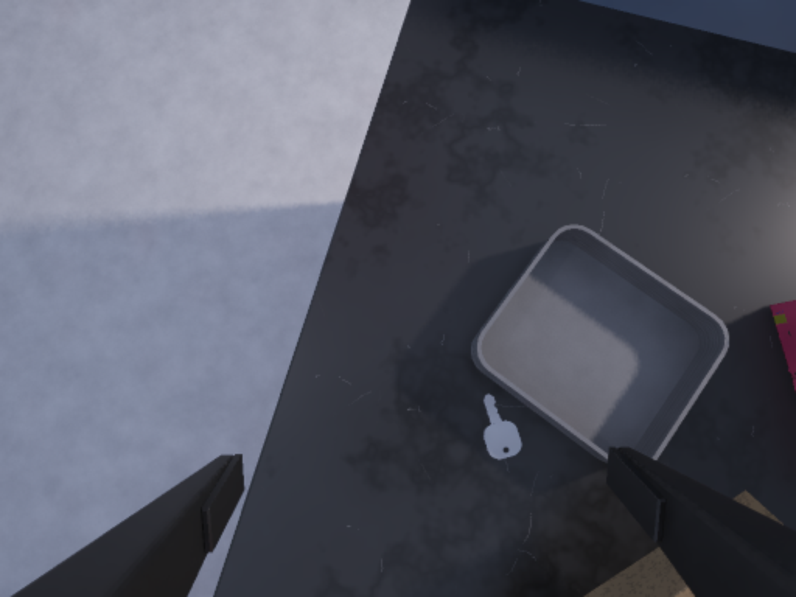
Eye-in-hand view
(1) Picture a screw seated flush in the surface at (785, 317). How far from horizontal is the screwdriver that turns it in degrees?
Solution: 29
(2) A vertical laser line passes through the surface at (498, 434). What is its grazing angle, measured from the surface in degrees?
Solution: 89
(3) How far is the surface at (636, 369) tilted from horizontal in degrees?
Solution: 0
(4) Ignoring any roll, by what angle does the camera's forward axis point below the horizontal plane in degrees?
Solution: 80
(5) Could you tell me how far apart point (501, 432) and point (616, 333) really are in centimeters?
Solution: 10
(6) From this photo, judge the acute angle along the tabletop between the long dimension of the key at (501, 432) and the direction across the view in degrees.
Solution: 73
